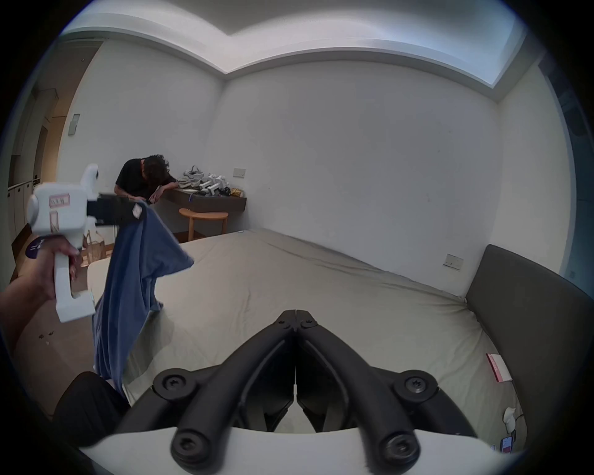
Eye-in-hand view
Operator: what is distance between point (304, 148) and point (399, 119)
In cm, please.
Robot: 87.0 cm
Operator: what is distance between point (168, 216) and point (208, 254)
In cm, please.
Robot: 151.5 cm
Operator: what is distance between point (415, 186) and point (328, 350)
In cm, please.
Robot: 142.3 cm
Operator: Tell me if point (383, 357) is farther away than point (304, 148). Write 1 for yes and 0 for no.
Robot: 0
